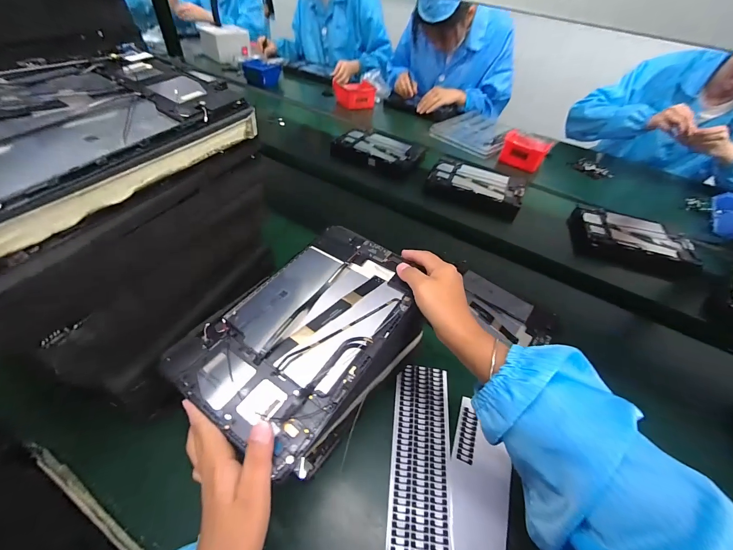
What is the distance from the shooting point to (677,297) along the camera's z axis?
707mm

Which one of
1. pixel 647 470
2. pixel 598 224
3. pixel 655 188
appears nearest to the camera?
pixel 647 470

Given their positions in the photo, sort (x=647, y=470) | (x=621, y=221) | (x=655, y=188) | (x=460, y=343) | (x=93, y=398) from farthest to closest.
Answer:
1. (x=655, y=188)
2. (x=621, y=221)
3. (x=93, y=398)
4. (x=460, y=343)
5. (x=647, y=470)

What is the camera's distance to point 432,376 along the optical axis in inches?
18.34

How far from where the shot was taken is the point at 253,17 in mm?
1646

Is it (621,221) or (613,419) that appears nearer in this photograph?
(613,419)

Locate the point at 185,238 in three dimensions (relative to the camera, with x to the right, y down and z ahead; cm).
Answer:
(-16.6, -3.3, 28.6)

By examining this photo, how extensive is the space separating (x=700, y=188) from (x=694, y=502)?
53.13 inches

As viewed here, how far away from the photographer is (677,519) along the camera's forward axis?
0.179 meters

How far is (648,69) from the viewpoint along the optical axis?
0.978 m

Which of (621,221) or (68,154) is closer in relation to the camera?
(68,154)

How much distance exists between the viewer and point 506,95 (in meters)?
1.209

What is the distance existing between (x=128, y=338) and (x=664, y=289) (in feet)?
3.335

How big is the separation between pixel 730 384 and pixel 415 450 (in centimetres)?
52.5

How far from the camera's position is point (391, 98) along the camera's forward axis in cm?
116.6

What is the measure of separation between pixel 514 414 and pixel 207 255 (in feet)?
1.036

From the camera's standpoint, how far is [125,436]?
0.376 meters

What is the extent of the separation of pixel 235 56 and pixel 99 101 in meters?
1.372

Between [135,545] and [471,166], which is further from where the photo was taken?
[471,166]

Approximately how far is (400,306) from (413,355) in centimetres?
18.9

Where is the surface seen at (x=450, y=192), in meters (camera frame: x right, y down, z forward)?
(0.224, -0.219, 0.829)

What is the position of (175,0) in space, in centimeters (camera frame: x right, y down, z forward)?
(-91.5, -131.8, 149.6)

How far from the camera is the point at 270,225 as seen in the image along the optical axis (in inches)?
28.24
